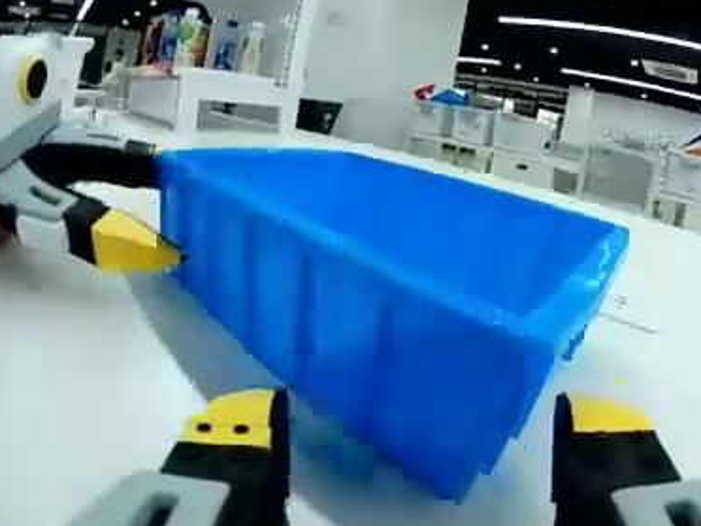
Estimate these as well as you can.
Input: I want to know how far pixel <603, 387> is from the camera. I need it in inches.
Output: 6.5 in.
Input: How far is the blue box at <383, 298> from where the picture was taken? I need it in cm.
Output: 10.5 cm.
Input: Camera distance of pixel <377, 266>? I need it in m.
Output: 0.105 m.
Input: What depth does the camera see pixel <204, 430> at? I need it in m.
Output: 0.085 m.
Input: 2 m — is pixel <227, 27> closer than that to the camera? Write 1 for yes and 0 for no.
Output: 1
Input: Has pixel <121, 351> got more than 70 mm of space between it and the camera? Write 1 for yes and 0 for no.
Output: 1
